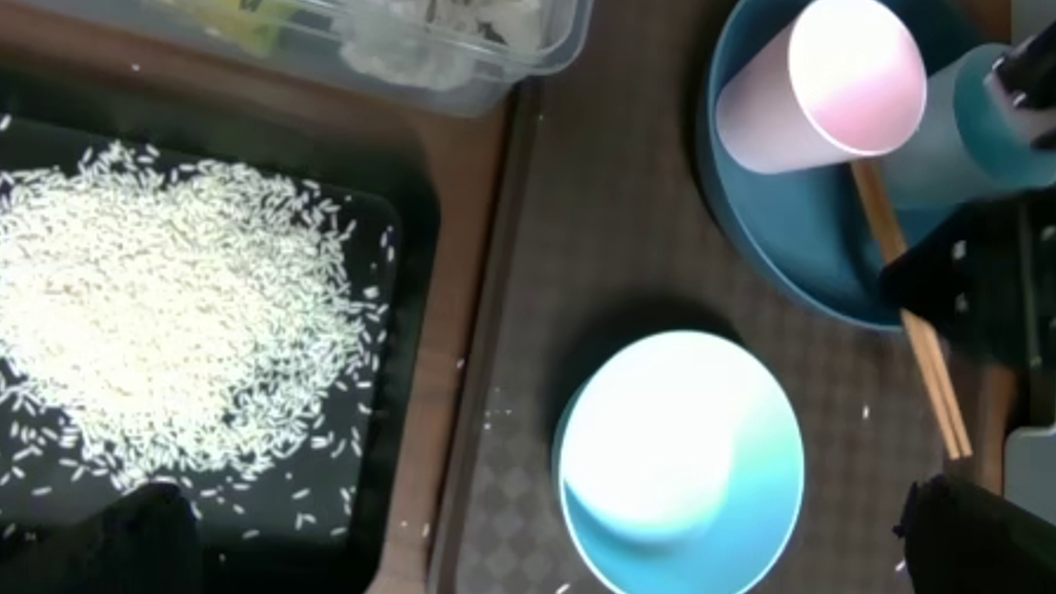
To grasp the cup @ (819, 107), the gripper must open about nine centimetres.
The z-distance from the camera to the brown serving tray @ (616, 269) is thirty-nine centimetres.
